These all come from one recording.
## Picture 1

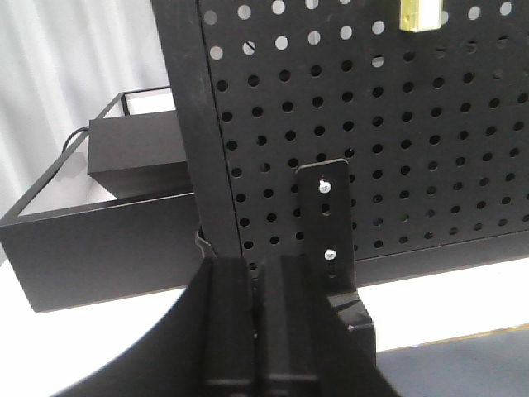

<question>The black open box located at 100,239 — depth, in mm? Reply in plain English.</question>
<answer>The range from the camera to the black open box located at 100,239 is 268 millimetres.</answer>
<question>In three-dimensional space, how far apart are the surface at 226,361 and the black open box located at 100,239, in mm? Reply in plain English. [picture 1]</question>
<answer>As the crow flies, the surface at 226,361 to the black open box located at 100,239 is 219 millimetres.</answer>
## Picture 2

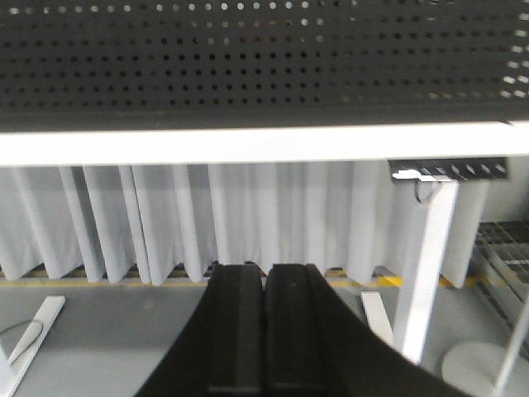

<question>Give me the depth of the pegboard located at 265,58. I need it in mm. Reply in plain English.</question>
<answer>The pegboard located at 265,58 lies at roughly 430 millimetres from the camera.</answer>
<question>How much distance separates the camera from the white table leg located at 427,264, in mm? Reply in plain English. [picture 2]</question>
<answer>The camera sees the white table leg located at 427,264 at a depth of 854 millimetres.</answer>
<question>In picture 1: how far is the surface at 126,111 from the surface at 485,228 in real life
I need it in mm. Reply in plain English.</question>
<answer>In the real scene, the surface at 485,228 and the surface at 126,111 are separated by 501 millimetres, point to point.</answer>
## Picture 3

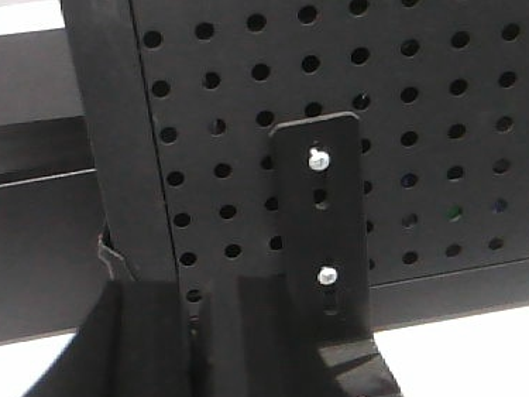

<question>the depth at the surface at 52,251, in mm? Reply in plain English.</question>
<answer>From the lens, the surface at 52,251 is about 269 millimetres away.</answer>
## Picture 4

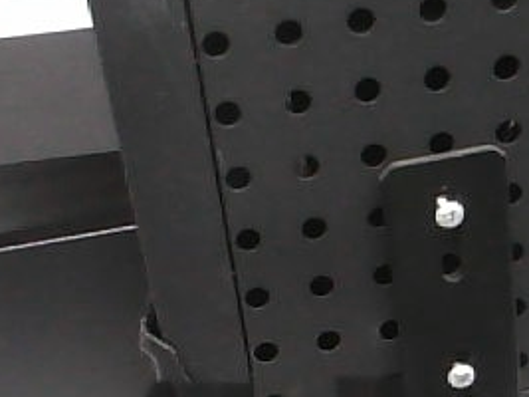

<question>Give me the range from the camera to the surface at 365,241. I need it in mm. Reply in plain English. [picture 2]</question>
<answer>The surface at 365,241 is at a depth of 1350 millimetres.</answer>
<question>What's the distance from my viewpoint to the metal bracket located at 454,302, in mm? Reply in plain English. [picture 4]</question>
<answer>The metal bracket located at 454,302 sits 239 millimetres from the camera.</answer>
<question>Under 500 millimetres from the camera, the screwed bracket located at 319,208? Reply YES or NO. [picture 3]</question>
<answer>YES</answer>
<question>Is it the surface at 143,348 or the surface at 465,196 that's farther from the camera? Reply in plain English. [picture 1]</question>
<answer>Between the surface at 143,348 and the surface at 465,196, the one lying at greater depth is the surface at 465,196.</answer>
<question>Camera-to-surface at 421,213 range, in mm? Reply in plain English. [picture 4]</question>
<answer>As far as I can tell, the surface at 421,213 is 229 millimetres from the camera.</answer>
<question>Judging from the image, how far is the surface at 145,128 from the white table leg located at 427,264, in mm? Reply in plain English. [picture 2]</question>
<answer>Taking depth into account, the surface at 145,128 and the white table leg located at 427,264 are 651 millimetres apart.</answer>
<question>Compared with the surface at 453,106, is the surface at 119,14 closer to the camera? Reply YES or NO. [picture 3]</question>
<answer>YES</answer>
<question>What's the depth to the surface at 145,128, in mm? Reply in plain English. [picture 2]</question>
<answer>The range from the camera to the surface at 145,128 is 467 millimetres.</answer>
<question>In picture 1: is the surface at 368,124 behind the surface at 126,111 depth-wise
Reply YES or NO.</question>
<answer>NO</answer>
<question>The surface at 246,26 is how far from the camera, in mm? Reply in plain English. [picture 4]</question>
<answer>The surface at 246,26 is at a depth of 209 millimetres.</answer>
